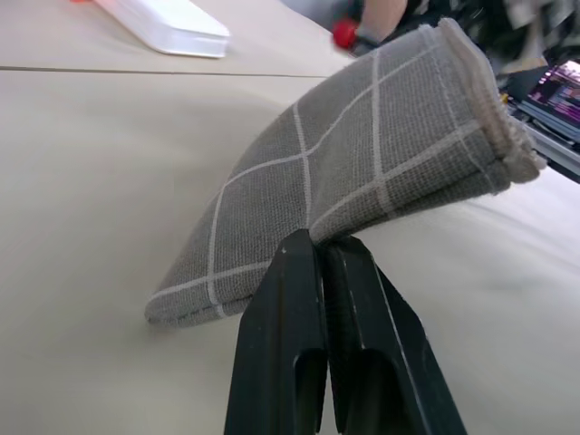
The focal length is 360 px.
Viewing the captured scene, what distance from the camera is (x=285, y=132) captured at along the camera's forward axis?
0.14 metres

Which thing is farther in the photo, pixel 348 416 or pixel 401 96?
pixel 401 96

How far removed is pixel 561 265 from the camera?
339 millimetres

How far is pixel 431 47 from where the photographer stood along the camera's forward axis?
9.9 cm

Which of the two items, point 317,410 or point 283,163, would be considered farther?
point 283,163

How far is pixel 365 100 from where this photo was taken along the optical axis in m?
0.11

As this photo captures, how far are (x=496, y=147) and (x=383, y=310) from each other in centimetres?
3.6

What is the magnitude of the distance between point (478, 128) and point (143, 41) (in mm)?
314

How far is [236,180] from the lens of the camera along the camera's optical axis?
134 millimetres

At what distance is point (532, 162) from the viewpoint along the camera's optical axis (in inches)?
2.67

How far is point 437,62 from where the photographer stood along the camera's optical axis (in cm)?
9.1

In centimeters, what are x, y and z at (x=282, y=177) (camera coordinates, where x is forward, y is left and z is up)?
(12.3, 0.2, 1.4)

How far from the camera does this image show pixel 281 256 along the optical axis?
2.92 inches

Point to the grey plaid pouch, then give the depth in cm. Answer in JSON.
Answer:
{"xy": [381, 154], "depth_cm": 8.0}

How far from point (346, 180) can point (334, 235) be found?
0.01 m

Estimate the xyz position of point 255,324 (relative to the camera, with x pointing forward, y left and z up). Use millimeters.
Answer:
(64, 6, -19)

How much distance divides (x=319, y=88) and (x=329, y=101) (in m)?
0.02
